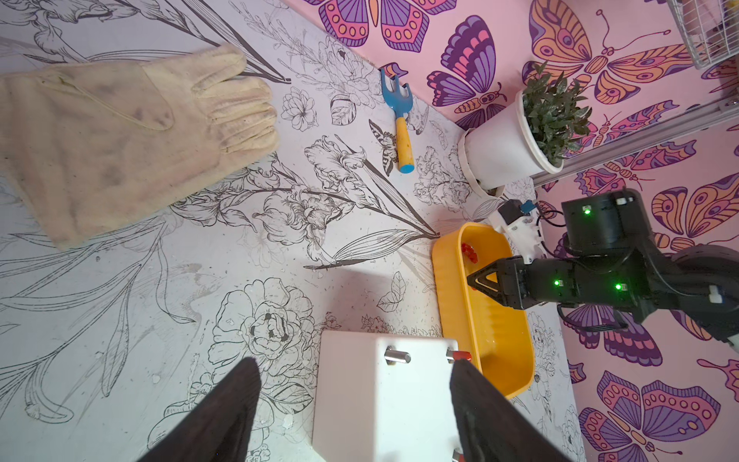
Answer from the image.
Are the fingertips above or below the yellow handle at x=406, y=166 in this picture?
below
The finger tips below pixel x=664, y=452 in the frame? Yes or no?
no
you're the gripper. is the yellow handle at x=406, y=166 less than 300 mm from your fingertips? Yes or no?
no
